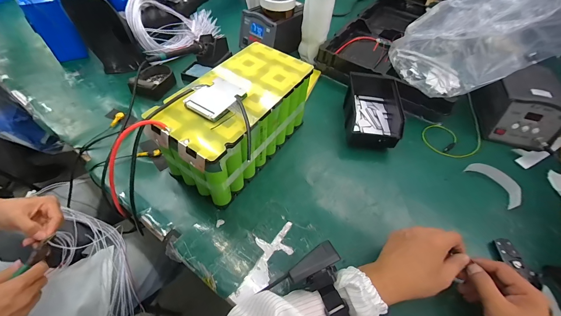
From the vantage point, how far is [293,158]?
521mm

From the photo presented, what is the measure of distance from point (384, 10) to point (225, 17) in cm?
60.0

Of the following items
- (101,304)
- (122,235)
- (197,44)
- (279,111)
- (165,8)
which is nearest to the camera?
(279,111)

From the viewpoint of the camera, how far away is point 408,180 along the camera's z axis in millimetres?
511

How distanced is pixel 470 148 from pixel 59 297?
855 millimetres

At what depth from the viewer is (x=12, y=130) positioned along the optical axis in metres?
0.777

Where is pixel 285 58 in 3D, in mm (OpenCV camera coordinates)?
(9, -188, 480)

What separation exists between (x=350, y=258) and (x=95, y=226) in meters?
0.524

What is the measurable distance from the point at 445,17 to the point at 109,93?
76.5 cm

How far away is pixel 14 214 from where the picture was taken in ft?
1.387

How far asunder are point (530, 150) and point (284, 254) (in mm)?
598

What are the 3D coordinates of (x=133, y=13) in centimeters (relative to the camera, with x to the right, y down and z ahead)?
(-34.8, -34.3, 60.2)

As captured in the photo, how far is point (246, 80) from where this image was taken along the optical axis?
428 millimetres

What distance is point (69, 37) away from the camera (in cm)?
65.3

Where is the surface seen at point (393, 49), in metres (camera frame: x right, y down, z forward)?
(0.282, -0.269, 0.633)

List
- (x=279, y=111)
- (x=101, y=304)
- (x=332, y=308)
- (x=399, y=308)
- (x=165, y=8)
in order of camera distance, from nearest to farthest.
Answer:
(x=332, y=308) < (x=399, y=308) < (x=279, y=111) < (x=101, y=304) < (x=165, y=8)

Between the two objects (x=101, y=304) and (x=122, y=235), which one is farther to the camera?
(x=122, y=235)

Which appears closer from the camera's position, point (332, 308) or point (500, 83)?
point (332, 308)

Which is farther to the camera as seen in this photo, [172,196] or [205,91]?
[172,196]

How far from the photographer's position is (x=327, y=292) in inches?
12.30

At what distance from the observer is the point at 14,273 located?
15.53 inches

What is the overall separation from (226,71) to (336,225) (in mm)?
321

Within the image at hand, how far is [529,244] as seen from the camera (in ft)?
1.429
